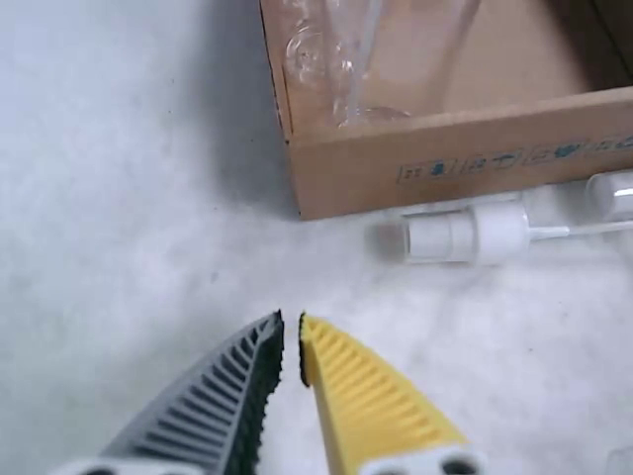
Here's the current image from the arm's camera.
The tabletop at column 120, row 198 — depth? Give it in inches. About 7.0 inches from the camera.
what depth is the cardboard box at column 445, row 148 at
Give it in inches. Maybe 5.6 inches.
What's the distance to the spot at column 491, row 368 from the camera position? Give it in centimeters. The camera is 16.1 centimeters from the spot at column 491, row 368.
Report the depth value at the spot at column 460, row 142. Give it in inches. It's 5.5 inches away.
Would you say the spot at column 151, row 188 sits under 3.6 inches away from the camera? No
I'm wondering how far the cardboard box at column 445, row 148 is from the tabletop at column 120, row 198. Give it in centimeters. Around 12.6 centimeters, point to point.
